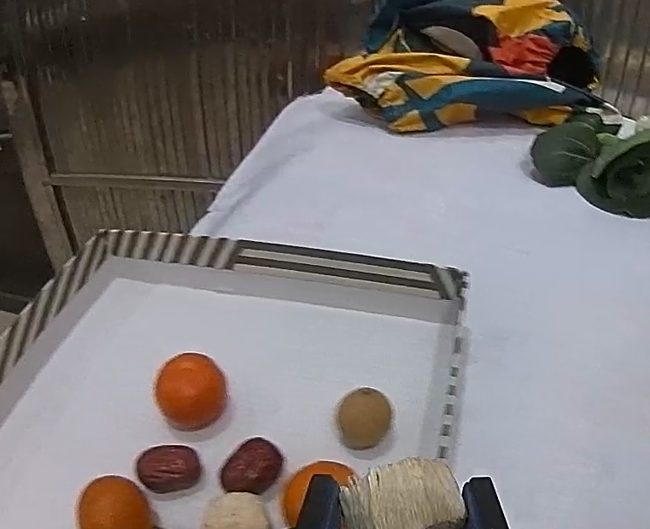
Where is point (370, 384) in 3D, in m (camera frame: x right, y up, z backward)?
(0.022, -0.058, -0.248)

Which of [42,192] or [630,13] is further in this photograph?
[42,192]

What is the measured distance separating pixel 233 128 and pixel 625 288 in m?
0.699

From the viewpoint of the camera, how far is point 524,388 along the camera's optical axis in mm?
244

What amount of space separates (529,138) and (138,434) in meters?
0.465

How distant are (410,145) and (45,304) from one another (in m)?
0.350

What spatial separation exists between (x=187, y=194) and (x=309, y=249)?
74.3 centimetres

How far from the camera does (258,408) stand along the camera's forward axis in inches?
9.43

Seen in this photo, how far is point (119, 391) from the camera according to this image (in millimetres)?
252

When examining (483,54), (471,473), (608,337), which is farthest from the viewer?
(483,54)

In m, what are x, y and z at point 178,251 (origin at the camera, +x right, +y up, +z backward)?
(-0.088, 0.010, -0.308)

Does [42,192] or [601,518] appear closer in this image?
[601,518]

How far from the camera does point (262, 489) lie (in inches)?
7.68

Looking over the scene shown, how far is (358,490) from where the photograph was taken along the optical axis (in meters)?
0.104

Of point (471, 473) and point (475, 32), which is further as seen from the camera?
point (475, 32)

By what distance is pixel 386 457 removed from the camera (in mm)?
213

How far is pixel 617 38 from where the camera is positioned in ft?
1.920

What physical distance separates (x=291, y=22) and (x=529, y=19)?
1.110 ft

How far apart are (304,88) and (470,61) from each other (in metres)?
0.327

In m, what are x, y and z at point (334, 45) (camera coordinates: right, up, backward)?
(0.005, 0.322, -0.728)

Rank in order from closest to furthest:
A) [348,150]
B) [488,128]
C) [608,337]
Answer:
[608,337] < [348,150] < [488,128]

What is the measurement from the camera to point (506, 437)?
220 mm

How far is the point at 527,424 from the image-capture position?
22.6 cm
